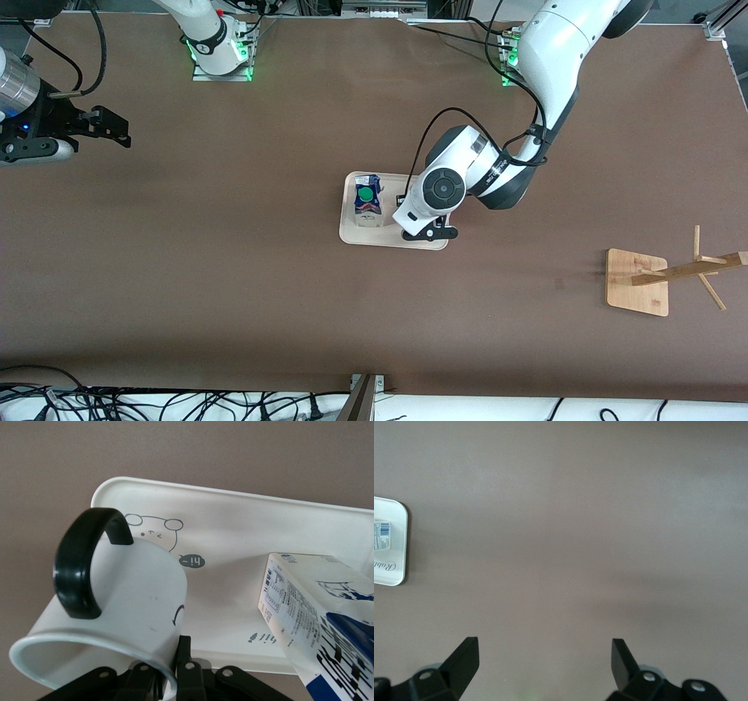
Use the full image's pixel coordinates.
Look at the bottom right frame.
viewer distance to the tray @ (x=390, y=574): 58.0 cm
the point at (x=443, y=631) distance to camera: 61.9 cm
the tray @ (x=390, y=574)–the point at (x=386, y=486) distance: 22.0 cm
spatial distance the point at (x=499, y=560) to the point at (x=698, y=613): 54.3 cm
